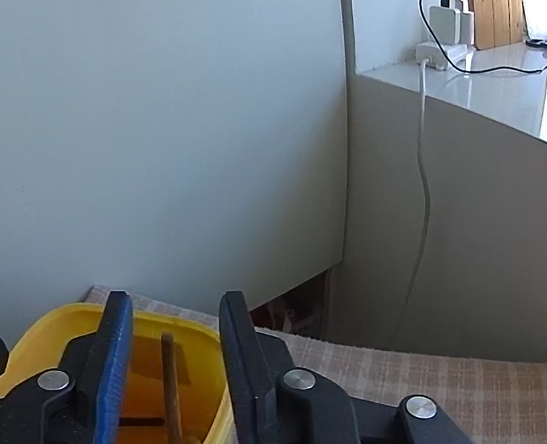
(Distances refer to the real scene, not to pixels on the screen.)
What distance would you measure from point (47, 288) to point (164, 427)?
20.9 centimetres

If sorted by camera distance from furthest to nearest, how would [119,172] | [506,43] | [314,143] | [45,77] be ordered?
[506,43], [314,143], [119,172], [45,77]

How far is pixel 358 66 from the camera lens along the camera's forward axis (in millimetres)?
501

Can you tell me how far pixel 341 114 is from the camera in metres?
0.535

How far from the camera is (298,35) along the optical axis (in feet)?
1.440

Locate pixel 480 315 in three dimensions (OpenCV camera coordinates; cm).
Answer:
(26.8, 11.8, 46.0)

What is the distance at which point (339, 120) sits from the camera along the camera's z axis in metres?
0.539

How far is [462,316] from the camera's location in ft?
1.596

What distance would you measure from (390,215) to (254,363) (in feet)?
1.616

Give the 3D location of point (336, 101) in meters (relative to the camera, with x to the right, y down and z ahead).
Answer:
(0.088, -0.156, 0.520)

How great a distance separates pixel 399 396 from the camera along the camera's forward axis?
0.337m

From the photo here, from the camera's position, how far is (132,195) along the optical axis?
409 millimetres

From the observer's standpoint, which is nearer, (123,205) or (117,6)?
(117,6)

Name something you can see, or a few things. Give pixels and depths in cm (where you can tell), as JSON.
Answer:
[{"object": "chopstick", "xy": [172, 394]}, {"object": "plaid cloth", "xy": [481, 420], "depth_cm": 30.4}, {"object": "white cabinet", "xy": [53, 124], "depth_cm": 32.4}]

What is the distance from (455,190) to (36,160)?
447 millimetres

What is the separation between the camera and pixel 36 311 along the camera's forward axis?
1.312ft

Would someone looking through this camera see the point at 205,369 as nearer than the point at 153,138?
Yes

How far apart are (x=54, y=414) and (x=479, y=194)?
449mm
